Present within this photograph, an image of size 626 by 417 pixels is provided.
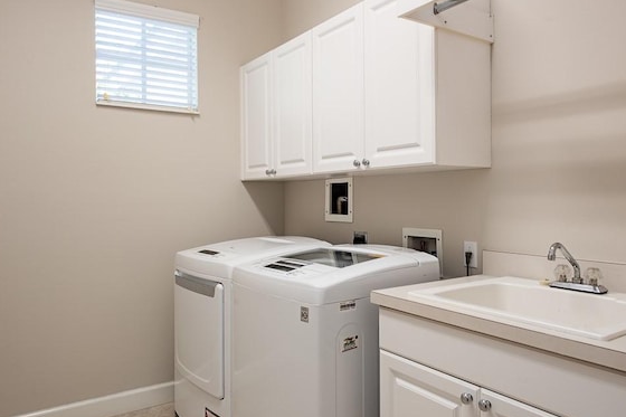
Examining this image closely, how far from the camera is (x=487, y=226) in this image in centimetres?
191

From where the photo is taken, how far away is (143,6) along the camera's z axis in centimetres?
276

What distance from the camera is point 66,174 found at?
2.58m

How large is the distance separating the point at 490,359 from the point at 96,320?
224 centimetres

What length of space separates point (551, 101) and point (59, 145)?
239 centimetres

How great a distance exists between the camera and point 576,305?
149 centimetres

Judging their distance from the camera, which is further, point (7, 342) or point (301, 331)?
point (7, 342)

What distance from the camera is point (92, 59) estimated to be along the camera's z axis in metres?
2.63

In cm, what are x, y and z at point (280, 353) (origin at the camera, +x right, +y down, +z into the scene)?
(-12, 54, 175)

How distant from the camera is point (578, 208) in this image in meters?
1.60

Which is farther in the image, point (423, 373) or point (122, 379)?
point (122, 379)

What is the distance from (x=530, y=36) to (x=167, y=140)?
6.72 feet

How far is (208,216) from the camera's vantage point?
2993 mm

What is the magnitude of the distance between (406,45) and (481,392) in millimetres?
1264

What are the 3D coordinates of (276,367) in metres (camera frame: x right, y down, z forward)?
(-0.13, 0.59, 1.77)

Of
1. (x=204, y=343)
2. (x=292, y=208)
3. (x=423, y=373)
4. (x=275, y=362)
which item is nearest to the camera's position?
(x=423, y=373)

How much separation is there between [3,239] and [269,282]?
5.06 feet

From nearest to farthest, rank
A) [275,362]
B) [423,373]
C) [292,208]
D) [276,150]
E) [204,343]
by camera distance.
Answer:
[423,373] → [275,362] → [204,343] → [276,150] → [292,208]

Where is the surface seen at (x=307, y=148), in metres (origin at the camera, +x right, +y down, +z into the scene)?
(-0.02, -0.31, 2.42)

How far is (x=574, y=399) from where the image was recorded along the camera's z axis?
3.37 ft

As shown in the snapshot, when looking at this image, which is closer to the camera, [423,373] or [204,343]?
[423,373]

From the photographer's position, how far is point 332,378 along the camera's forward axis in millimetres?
1615

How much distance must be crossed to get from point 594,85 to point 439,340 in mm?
1003
